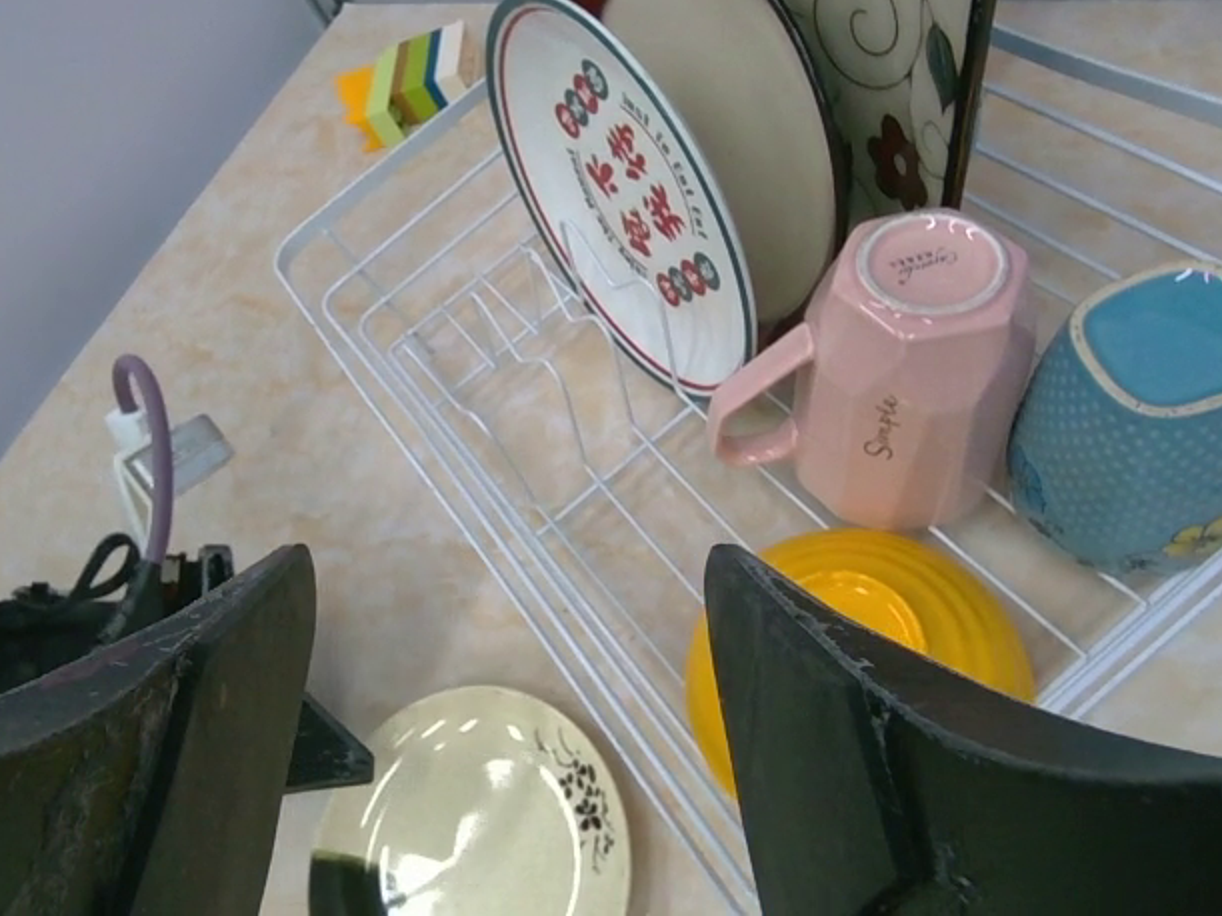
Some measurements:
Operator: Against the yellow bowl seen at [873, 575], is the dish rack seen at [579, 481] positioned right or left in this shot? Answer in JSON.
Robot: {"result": "left"}
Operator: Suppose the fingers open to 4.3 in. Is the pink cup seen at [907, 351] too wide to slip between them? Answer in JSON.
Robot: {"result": false}
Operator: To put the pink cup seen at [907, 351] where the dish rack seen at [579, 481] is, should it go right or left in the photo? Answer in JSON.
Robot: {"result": "left"}
